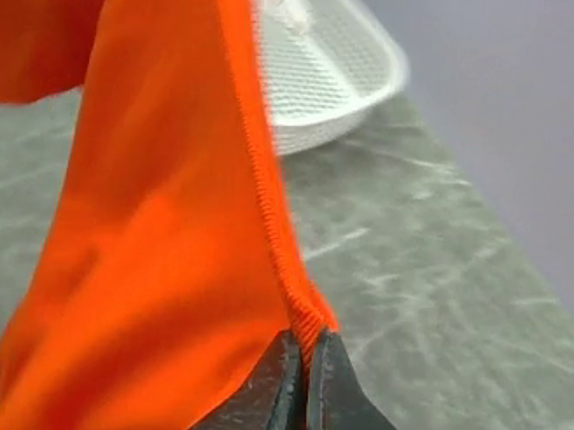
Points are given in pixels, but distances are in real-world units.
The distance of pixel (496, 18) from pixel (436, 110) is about 15.2cm.
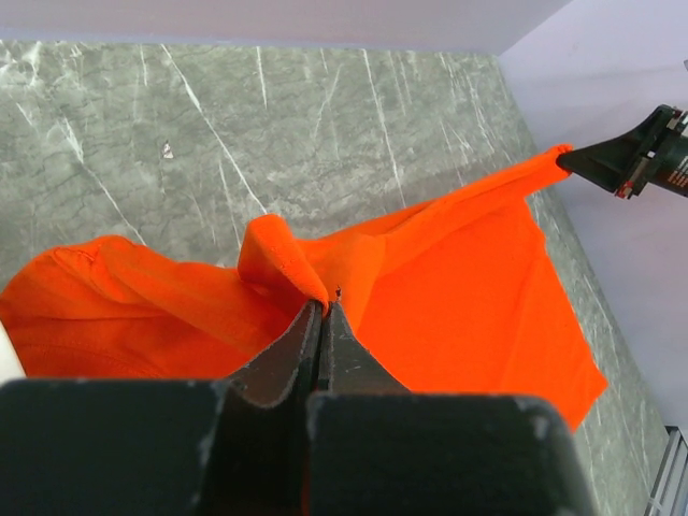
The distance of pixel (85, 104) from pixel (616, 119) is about 69.6cm.
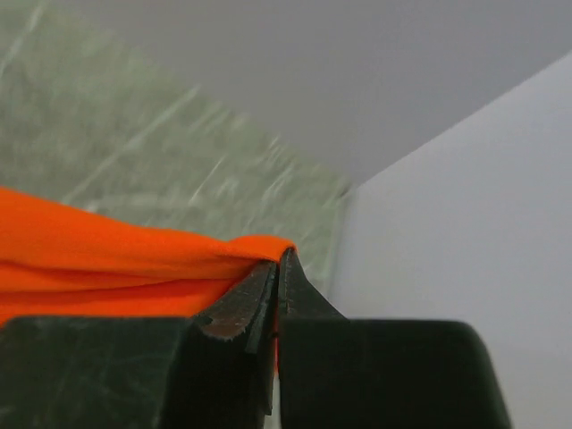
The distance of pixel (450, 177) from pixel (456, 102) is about 11.3cm.
